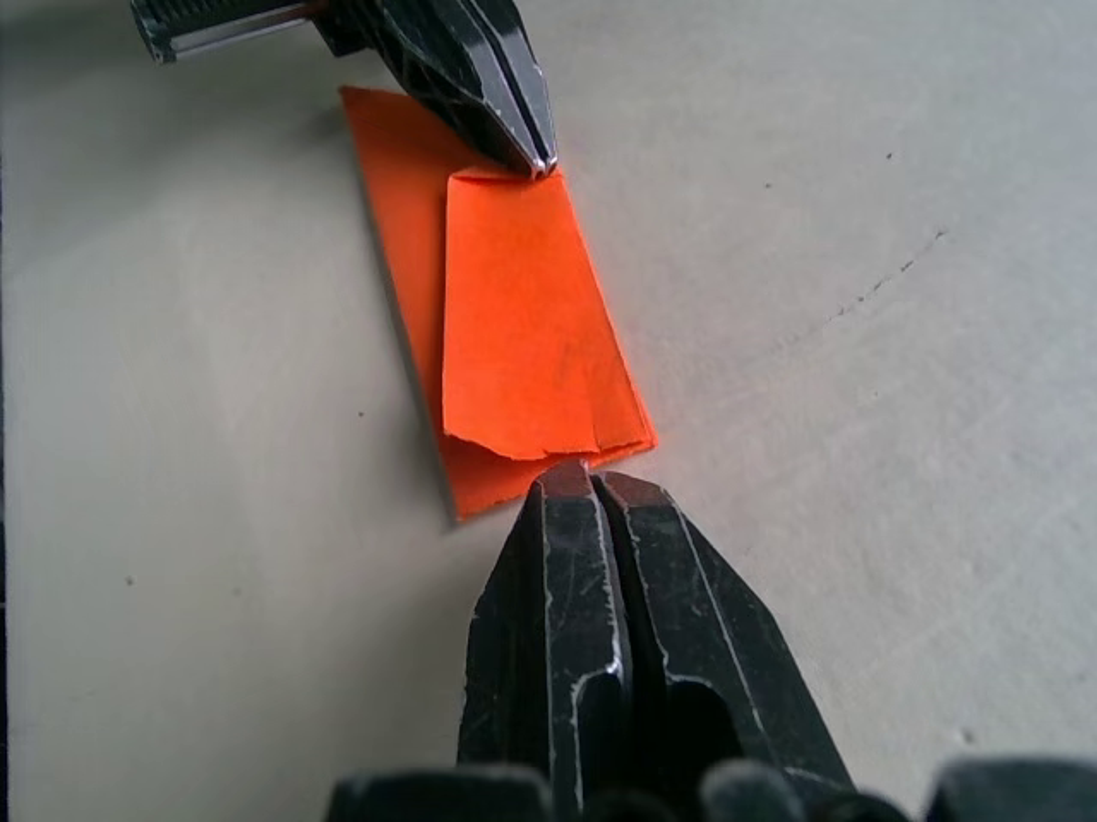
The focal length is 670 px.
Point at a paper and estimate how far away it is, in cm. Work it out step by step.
Pixel: (520, 363)
Edges: (397, 304), (585, 249)
Apparent size = √((585 - 397)² + (304 - 249)²) = 196 px
Physical size ≈ 4.2 cm
Depth = focal length · physical size / apparent size = 670 · 4.2 / 196 = 14.4 cm
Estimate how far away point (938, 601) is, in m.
0.095
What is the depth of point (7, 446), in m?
0.148
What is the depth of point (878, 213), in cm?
13.1
